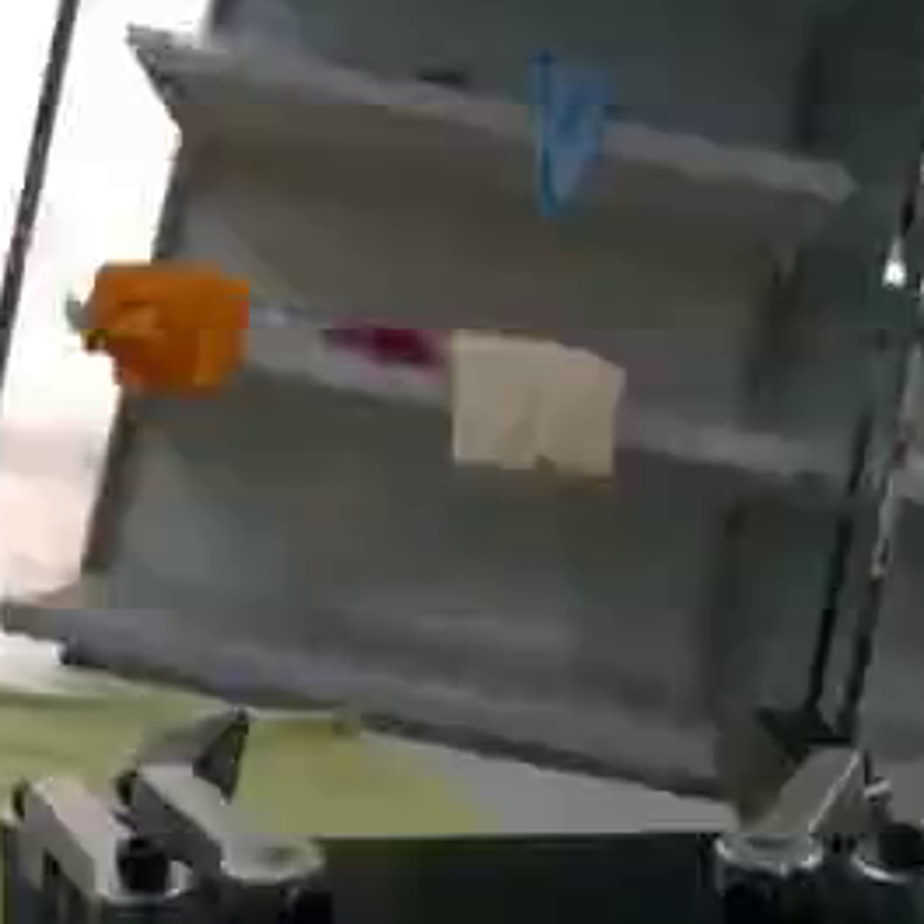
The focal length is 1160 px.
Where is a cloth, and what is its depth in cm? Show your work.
Pixel: (533, 386)
Opposite edges: (452, 396), (619, 411)
Apparent span = sqrt((619 - 452)^2 + (411 - 396)^2) = 168 px
Real span: about 19.4 cm
Depth = focal length * real span / apparent span = 1160 * 19.4 / 168 = 134.0 cm
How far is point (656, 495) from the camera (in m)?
1.70
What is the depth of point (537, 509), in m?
1.70
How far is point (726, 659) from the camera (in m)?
1.68
